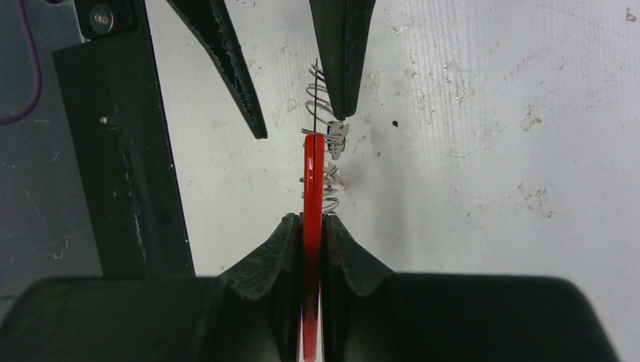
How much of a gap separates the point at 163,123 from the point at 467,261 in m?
0.339

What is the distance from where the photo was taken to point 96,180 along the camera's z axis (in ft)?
1.275

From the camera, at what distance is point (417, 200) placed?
30.1cm

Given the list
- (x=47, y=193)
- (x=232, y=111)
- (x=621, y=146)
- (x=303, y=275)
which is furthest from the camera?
(x=47, y=193)

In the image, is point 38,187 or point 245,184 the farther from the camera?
point 38,187

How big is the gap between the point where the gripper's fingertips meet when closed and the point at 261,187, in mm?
197

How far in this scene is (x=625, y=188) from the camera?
25.9 centimetres

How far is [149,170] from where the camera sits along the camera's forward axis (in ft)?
1.211

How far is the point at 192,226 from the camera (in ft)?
1.206

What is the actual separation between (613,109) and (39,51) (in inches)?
22.88

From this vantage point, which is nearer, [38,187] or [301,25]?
[301,25]

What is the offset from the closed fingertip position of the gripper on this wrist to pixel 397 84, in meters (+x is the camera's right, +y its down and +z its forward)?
(0.074, -0.103, 0.140)

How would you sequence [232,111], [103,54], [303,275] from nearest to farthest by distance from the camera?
[303,275]
[232,111]
[103,54]

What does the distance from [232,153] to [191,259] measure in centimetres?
13.6

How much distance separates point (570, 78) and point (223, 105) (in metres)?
0.307

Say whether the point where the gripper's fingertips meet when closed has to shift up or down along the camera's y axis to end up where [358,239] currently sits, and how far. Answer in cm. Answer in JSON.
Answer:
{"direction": "down", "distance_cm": 3.9}

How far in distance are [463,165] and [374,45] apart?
0.132 metres

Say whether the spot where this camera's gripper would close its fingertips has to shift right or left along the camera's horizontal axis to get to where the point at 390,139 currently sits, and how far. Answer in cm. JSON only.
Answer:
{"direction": "right", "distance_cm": 6.9}

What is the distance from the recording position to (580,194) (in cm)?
26.7

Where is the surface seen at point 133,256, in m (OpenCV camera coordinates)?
(-0.223, 0.093, 0.394)

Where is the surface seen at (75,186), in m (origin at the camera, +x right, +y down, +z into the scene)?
(-0.298, 0.008, 0.399)

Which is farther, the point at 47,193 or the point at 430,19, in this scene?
the point at 47,193

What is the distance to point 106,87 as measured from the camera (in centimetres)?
36.4

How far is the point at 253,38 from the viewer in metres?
0.316

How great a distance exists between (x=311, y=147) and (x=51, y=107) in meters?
0.433

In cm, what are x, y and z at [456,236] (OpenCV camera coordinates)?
(12.6, 5.1, 29.7)

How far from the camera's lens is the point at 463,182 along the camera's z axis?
11.36 inches
